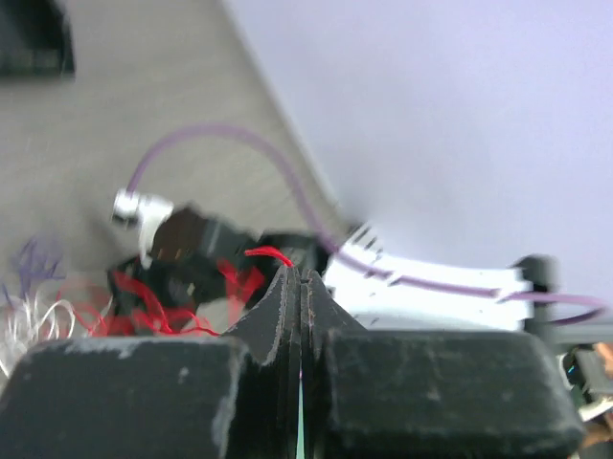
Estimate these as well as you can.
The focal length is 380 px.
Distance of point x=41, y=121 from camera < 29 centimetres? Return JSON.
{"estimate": false}
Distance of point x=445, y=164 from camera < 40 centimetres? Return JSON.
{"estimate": false}
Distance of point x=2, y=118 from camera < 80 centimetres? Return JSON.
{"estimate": true}
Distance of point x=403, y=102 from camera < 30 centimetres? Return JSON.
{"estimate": false}
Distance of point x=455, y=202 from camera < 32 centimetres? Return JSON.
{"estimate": false}
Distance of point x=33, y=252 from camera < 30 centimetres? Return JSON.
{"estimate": false}
